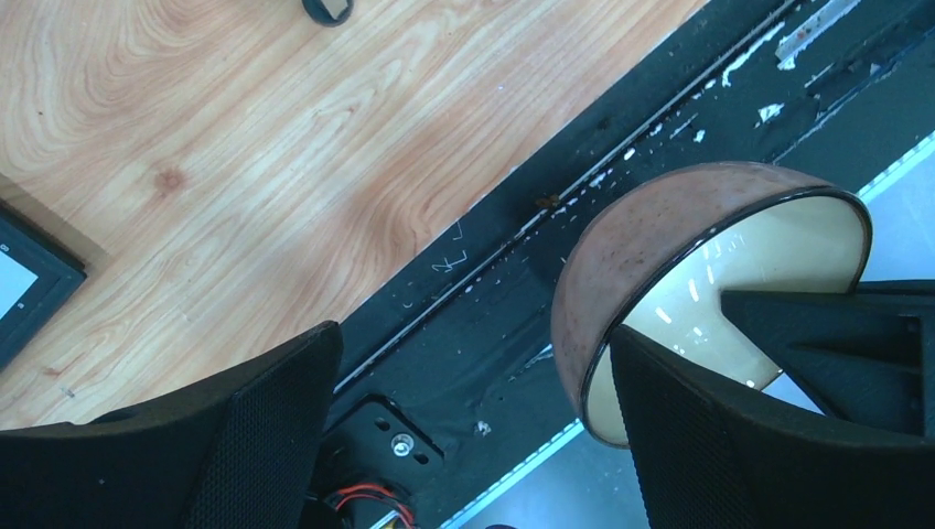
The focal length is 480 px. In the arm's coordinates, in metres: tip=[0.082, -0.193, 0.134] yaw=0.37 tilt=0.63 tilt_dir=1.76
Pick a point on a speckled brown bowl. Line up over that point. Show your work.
Speckled brown bowl: at (726, 226)
Going straight down, the gripper lands at: (445, 239)
Gap right in the image ≈ 0.073 m
Gap up in the image ≈ 0.034 m
Image right, in the arm's axes = (cos(yaw), sin(yaw)) = (cos(0.37), sin(0.37)) = (0.932, 0.362)
Image up, in the arm's axes = (-sin(yaw), cos(yaw)) = (-0.362, 0.932)
Move = gap right × image right + gap up × image up = 0.073 × (0.932, 0.362) + 0.034 × (-0.362, 0.932) = (0.056, 0.058) m
Goal = tip + move = (0.082, -0.193) + (0.056, 0.058) = (0.138, -0.135) m
Length of the move = √(0.056² + 0.058²) = 0.081 m
Already lined up (within 0.02 m)? 0.081 ≥ 0.02, so no
